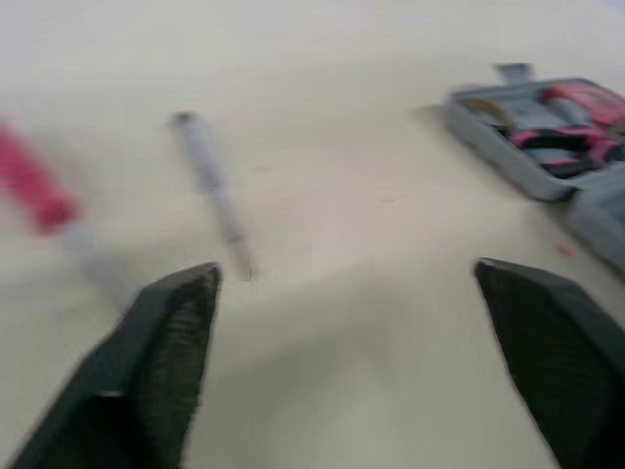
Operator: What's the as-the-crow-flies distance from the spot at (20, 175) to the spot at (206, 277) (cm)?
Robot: 14.2 cm.
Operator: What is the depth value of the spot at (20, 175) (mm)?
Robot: 174 mm.
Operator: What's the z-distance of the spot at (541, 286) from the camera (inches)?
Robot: 2.9 in.
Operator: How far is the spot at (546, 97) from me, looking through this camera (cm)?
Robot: 34.5 cm.
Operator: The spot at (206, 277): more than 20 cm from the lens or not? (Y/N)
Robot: N.
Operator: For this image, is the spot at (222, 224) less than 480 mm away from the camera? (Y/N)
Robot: Y.
